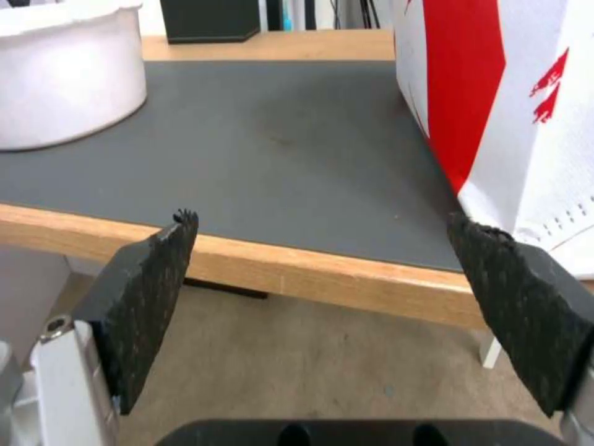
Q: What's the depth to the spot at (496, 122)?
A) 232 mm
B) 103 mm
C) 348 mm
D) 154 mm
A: D
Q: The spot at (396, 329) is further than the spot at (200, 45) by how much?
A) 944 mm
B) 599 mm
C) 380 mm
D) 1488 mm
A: C
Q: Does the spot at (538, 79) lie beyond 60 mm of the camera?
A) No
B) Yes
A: B
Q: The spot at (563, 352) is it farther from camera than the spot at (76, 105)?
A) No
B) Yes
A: A
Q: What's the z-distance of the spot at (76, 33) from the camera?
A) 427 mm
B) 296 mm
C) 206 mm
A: B
